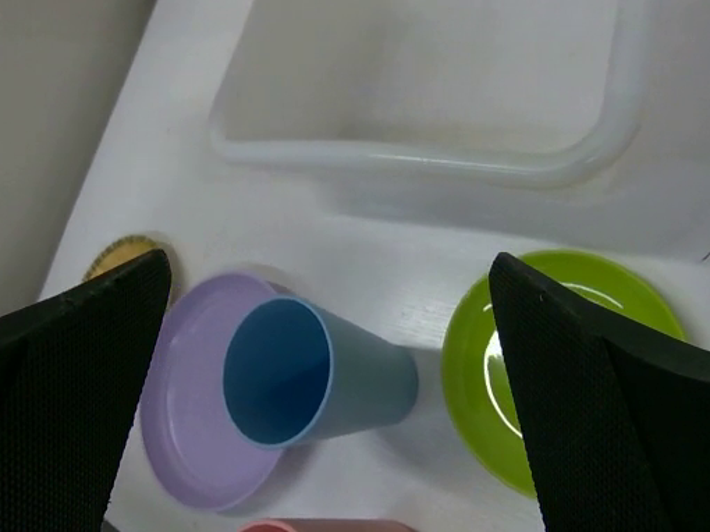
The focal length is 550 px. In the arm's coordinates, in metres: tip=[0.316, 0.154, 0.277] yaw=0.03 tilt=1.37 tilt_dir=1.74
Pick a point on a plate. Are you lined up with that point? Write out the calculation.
Plate: pixel (474, 375)
Spot straight below the gripper: (577, 374)
Offset right in the picture ≈ -0.066 m
Offset up in the picture ≈ 0.003 m
Picture right, in the arm's axes = (cos(yaw), sin(yaw)) = (cos(0.03), sin(0.03)) = (1.000, 0.030)
Picture up, in the arm's axes = (-sin(yaw), cos(yaw)) = (-0.030, 1.000)
Move = offset right · picture right + offset up · picture up = -0.066 · (1.000, 0.030) + 0.003 · (-0.030, 1.000) = (-0.066, 0.001) m
Goal = tip + move = (0.316, 0.154) + (-0.066, 0.001) = (0.250, 0.155) m
Length of the move = √((-0.066)² + 0.001²) = 0.066 m
Lined up (within 0.02 m)? 0.066 ≥ 0.02, so no
